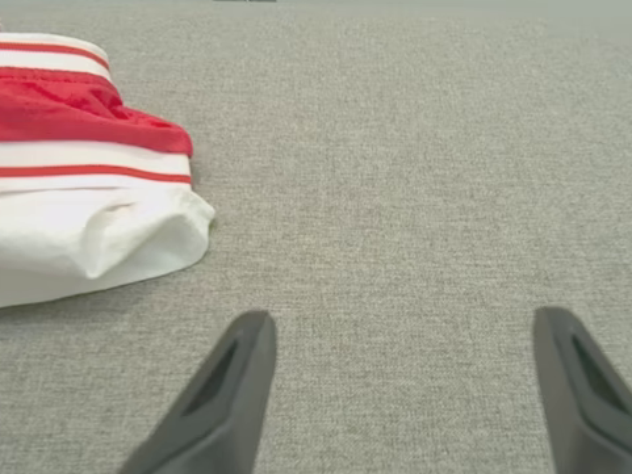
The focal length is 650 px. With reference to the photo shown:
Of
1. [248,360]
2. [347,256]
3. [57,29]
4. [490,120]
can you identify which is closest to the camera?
[248,360]

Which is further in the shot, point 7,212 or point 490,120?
point 490,120

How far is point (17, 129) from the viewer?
211 millimetres

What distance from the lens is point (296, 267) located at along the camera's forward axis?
0.227 meters

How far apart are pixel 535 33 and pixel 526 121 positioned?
118 millimetres

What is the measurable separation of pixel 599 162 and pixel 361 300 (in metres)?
0.140

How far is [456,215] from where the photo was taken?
0.248 m

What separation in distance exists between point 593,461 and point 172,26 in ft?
1.157

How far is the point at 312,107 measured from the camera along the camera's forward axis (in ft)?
1.010

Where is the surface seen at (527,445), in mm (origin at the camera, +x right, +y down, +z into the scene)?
(61, 60, 178)

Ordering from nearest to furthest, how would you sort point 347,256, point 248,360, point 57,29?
point 248,360
point 347,256
point 57,29

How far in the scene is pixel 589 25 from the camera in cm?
40.8

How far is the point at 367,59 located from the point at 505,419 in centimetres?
22.5

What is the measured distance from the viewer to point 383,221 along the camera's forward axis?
0.803 feet

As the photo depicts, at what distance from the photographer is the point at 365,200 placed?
0.255 m

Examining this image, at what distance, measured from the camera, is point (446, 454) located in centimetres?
17.6

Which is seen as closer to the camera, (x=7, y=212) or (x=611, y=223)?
(x=7, y=212)

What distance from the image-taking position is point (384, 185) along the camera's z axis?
26.1 centimetres

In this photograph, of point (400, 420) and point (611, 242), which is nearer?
point (400, 420)

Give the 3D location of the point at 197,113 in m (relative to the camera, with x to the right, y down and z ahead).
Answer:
(-0.053, -0.055, 0.302)

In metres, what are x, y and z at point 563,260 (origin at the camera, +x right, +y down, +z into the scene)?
(0.091, 0.009, 0.231)

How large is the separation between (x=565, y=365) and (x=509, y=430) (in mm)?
100

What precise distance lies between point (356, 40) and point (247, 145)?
12.6 centimetres
